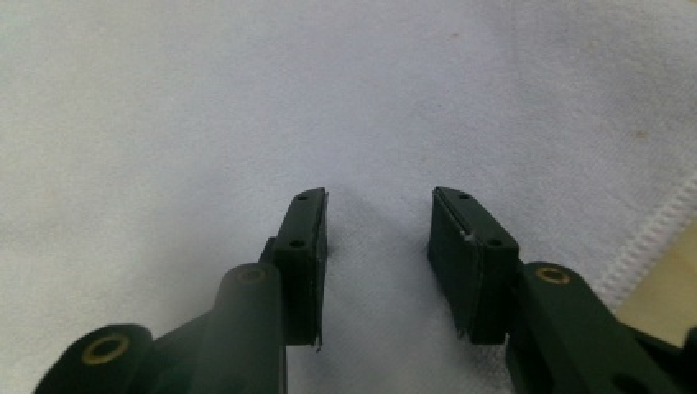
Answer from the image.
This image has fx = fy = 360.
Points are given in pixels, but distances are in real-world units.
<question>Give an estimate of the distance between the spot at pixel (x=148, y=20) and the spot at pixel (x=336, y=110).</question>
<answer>About 0.125 m</answer>
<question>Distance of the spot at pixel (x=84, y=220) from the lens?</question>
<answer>About 0.149 m</answer>
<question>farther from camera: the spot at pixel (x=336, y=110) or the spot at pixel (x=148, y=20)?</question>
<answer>The spot at pixel (x=148, y=20)</answer>
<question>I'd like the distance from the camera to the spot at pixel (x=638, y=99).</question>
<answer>About 0.148 m</answer>
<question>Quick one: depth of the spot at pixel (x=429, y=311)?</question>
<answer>About 0.106 m</answer>
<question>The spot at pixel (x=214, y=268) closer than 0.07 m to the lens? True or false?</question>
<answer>False</answer>
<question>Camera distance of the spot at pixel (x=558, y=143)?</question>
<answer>About 0.146 m</answer>
